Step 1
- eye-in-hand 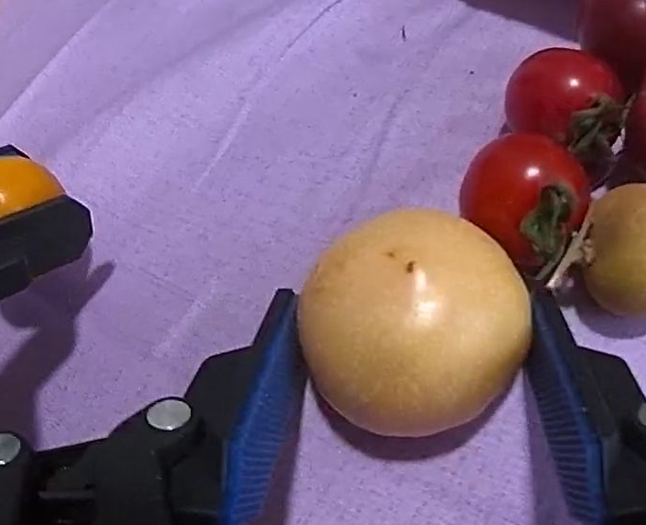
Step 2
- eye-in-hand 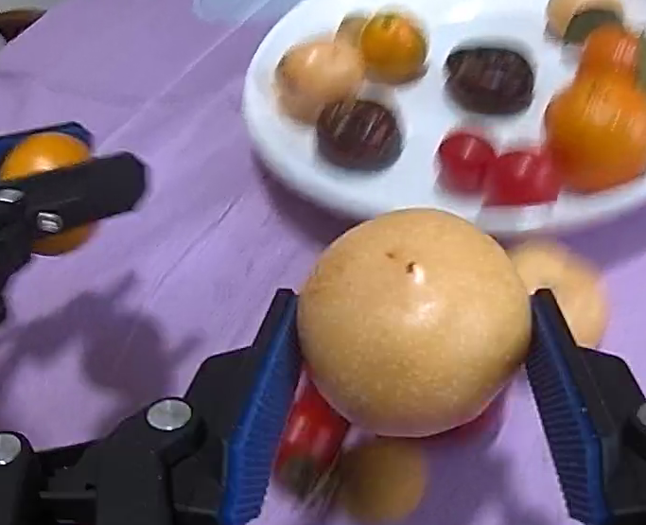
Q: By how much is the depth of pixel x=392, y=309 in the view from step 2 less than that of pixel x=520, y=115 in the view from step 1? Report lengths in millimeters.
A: 31 mm.
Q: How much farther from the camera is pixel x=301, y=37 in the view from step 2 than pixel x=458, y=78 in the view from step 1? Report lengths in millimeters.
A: 152 mm.
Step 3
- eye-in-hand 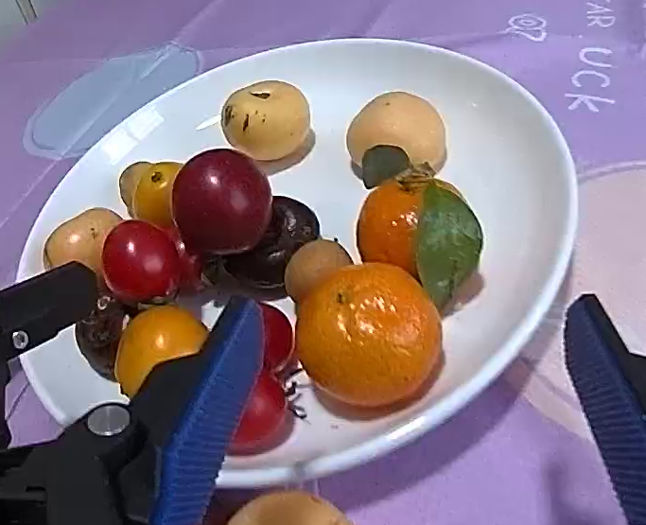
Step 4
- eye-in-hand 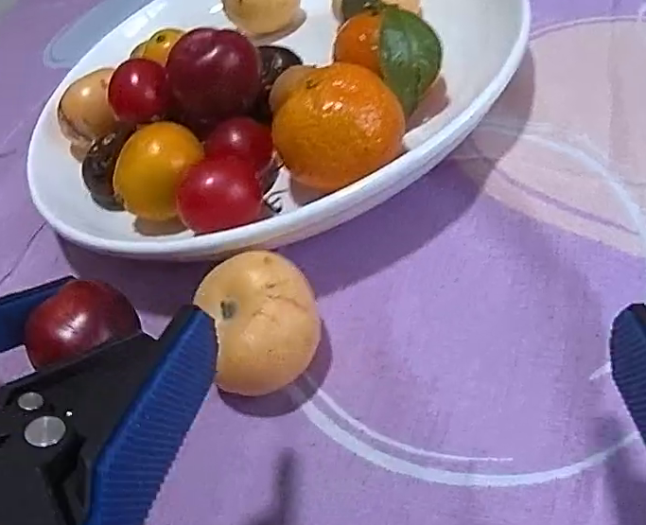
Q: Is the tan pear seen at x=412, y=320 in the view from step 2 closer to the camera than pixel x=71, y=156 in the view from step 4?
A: Yep.
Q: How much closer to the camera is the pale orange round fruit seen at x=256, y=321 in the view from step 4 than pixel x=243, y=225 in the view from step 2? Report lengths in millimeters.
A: 108 mm.
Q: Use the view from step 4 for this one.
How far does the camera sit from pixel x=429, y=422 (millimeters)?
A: About 163 mm.
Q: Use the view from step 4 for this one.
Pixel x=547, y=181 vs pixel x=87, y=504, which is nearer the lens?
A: Pixel x=87, y=504.
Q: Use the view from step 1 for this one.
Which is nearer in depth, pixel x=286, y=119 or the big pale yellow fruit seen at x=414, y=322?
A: The big pale yellow fruit seen at x=414, y=322.
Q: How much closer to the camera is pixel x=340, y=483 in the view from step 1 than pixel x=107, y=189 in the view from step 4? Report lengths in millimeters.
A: 123 mm.
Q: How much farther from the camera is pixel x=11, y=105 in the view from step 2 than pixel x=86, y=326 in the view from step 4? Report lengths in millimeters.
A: 260 mm.
